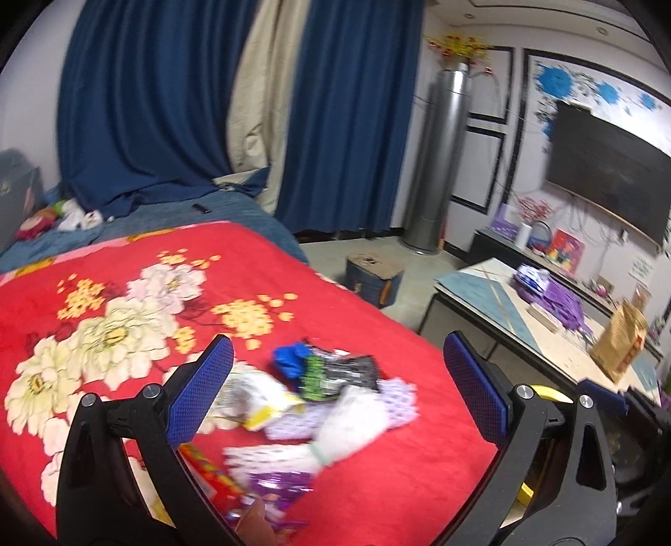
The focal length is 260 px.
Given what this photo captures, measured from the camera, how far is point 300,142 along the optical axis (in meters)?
1.633

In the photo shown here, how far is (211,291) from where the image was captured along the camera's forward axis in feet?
1.236

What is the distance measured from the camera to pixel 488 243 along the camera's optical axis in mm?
1730

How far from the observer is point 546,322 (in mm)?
708

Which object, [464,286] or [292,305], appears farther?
[464,286]

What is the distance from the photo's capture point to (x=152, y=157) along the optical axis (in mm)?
1115

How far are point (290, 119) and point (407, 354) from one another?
5.700 ft

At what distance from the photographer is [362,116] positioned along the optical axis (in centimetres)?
177.1

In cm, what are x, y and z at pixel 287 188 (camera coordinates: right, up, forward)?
(-34.7, 56.7, 178.1)

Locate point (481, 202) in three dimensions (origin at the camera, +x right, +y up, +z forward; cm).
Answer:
(138.8, 62.1, 212.4)

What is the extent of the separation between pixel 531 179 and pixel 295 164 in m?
1.969

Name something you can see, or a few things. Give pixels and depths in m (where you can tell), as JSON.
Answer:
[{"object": "black wrapper", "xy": [352, 370], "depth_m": 0.231}, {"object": "red flowered blanket", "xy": [398, 483], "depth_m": 0.164}, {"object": "brown paper bag", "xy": [620, 340]}, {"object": "low table", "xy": [482, 294], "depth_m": 0.868}]

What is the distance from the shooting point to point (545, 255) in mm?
1576

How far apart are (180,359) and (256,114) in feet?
4.891

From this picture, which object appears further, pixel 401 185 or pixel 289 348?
pixel 401 185

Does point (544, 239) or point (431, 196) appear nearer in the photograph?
point (544, 239)

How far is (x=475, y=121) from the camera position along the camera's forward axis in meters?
1.931

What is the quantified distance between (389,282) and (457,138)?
63.02 inches
